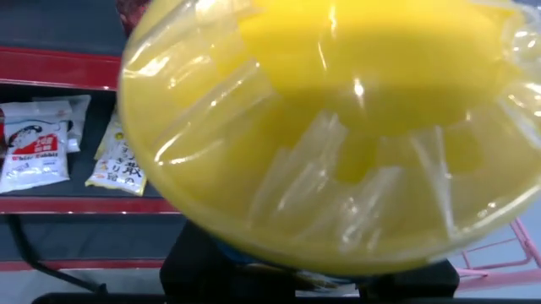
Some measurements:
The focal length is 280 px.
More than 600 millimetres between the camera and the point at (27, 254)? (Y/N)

Y

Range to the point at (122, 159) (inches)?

~26.6 inches

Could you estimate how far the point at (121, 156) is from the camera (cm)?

~67.9 centimetres

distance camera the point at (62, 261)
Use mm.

~927 millimetres

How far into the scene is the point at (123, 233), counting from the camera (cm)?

~99.1 centimetres

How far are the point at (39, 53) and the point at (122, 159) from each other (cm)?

~40.4 centimetres

